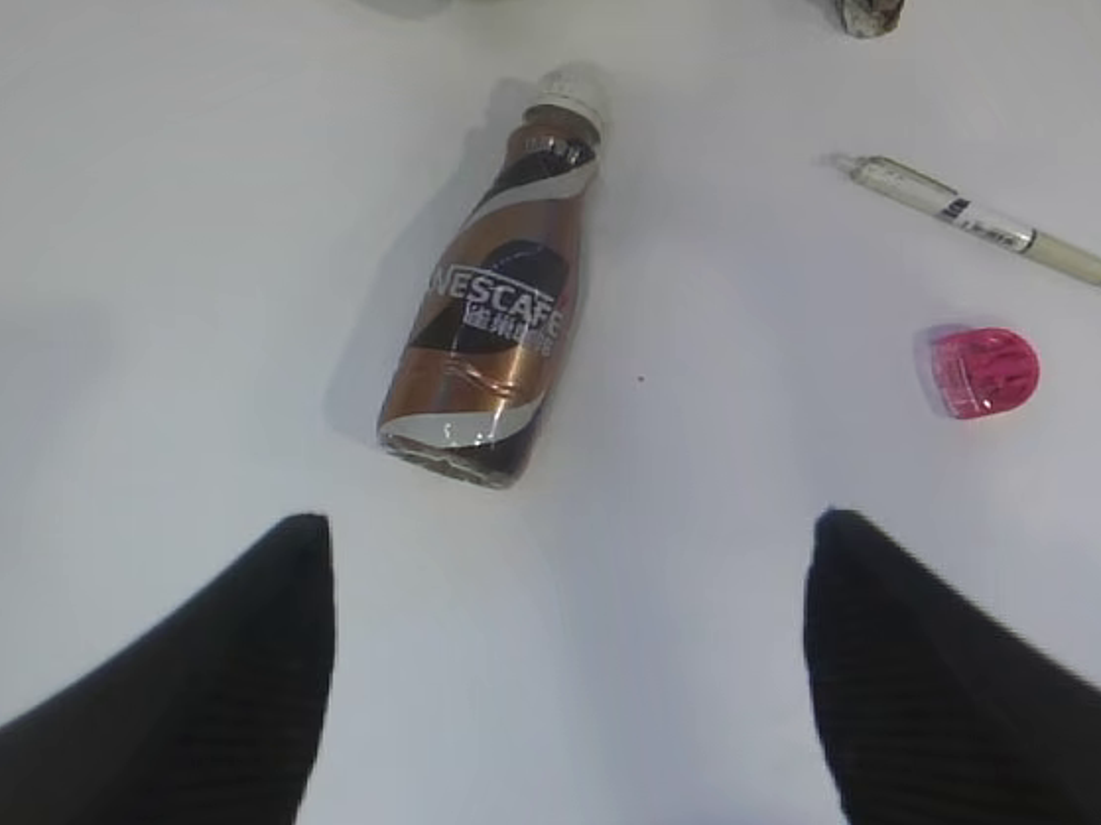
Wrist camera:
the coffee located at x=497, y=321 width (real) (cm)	5
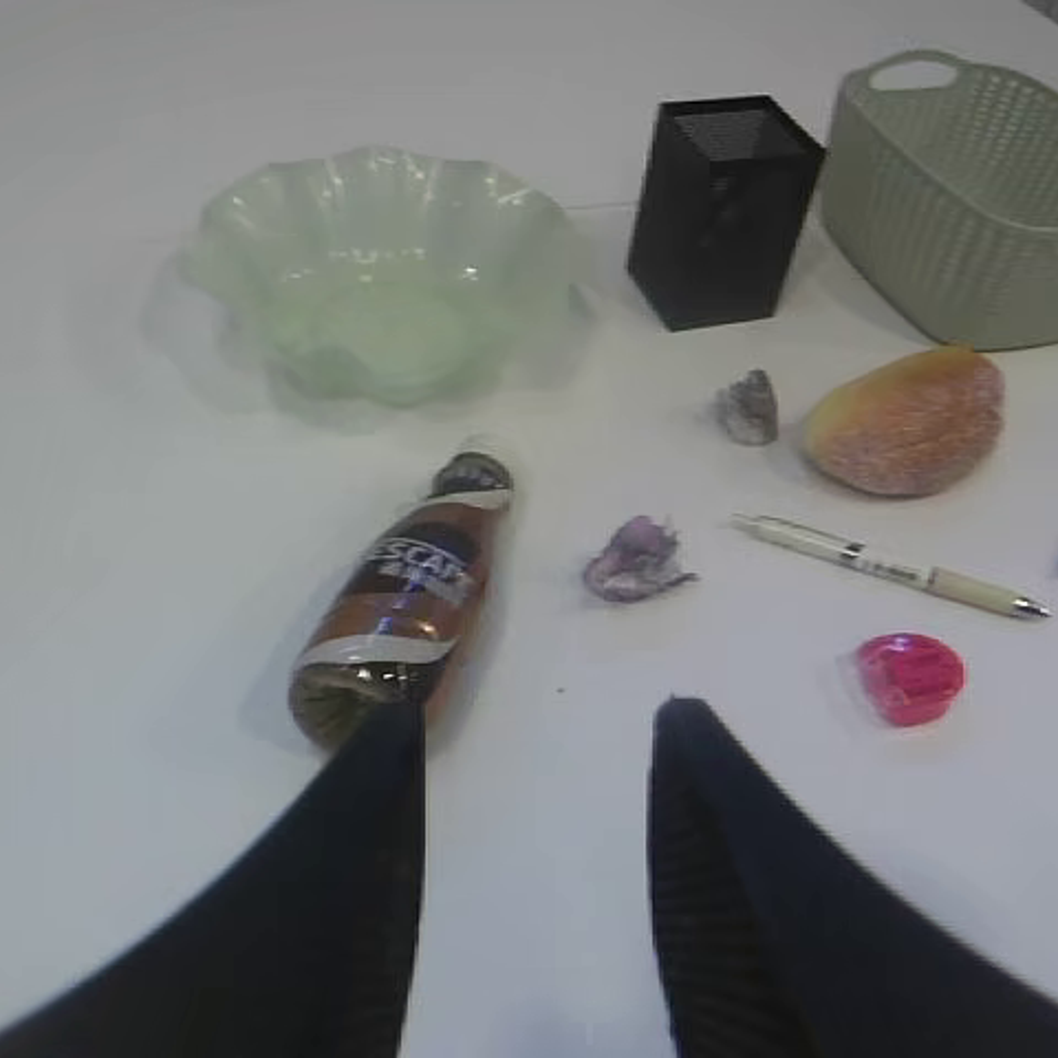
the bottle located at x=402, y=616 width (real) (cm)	5
